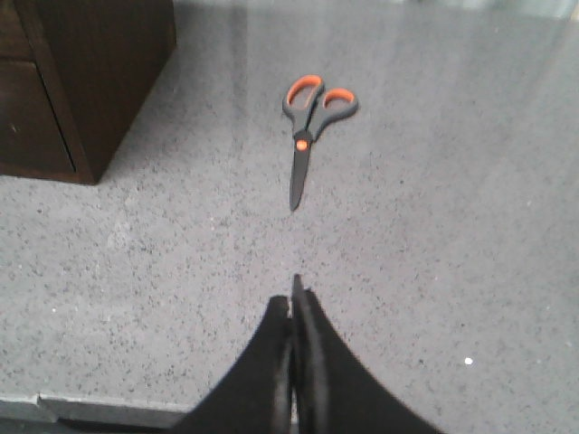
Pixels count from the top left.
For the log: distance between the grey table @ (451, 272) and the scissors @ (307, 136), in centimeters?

18.3 centimeters

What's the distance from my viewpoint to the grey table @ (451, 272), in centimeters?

34.4 centimeters

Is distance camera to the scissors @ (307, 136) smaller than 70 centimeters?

yes

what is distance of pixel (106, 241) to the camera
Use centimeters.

33.8 centimeters

